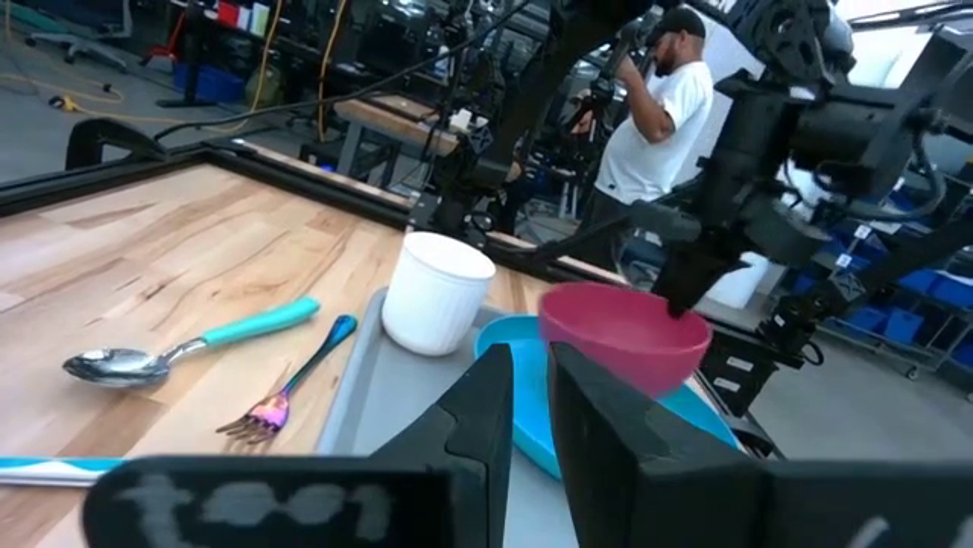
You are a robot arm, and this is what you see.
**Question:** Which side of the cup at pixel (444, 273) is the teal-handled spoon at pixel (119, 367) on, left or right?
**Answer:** left

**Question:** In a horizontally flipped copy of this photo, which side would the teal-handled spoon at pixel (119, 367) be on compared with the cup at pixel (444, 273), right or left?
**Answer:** right

